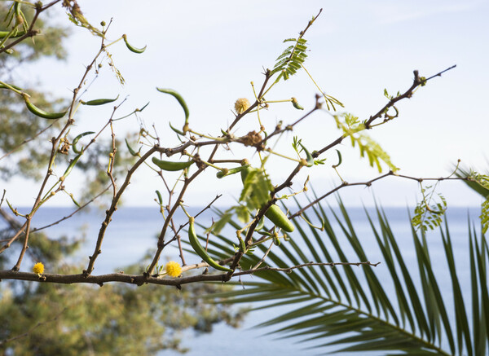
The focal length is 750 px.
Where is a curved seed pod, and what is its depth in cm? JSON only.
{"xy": [273, 210], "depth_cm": 52.0}
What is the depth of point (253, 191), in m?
0.442
